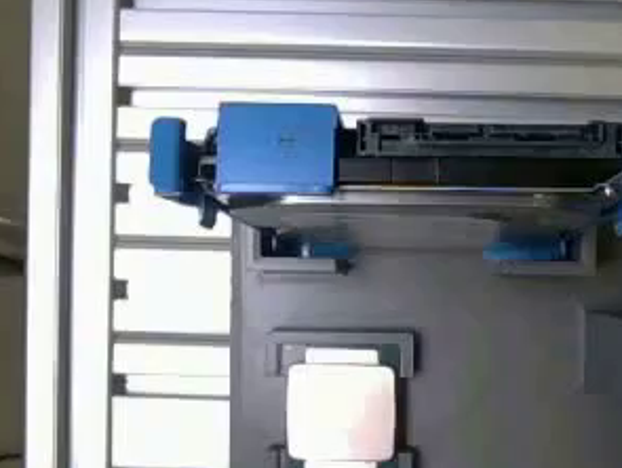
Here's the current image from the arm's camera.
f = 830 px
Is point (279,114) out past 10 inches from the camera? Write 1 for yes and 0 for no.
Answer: 0
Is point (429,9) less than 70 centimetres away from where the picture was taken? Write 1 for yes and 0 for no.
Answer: 1
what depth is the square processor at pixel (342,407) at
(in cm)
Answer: 31.9 centimetres
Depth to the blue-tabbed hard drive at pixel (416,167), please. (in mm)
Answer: 186 millimetres
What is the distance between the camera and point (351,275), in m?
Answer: 0.334 metres
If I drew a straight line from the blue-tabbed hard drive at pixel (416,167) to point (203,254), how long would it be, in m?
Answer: 0.182 metres
